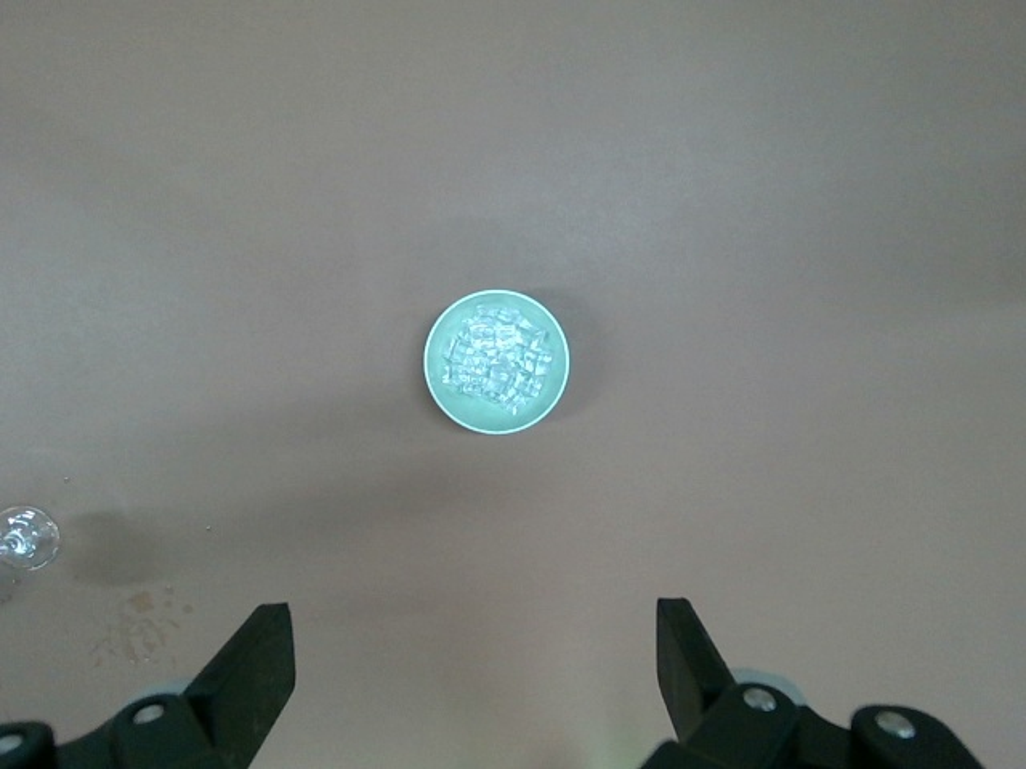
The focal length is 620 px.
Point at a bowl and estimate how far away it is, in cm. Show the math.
Position in the image: (472, 412)
Edges: (424, 362), (568, 362)
Apparent size = 568 - 424 = 144 px
Real size ≈ 13.5 cm
Depth = focal length · real size / apparent size = 620 · 13.5 / 144 = 58.1 cm
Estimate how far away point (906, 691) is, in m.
0.687
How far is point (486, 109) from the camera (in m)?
0.585
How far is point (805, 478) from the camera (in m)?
0.646
